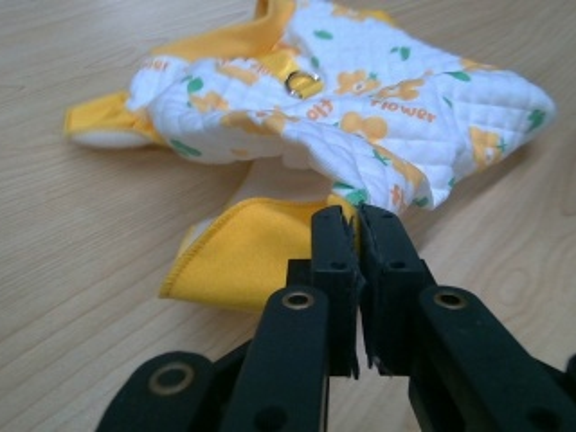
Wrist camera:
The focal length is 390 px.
- farther item, the point at (92,359) vs the point at (557,234): point at (557,234)
- the white quilting at (362,99) distance from lens (mm): 195
- viewer distance to the point at (423,60) (mm): 233
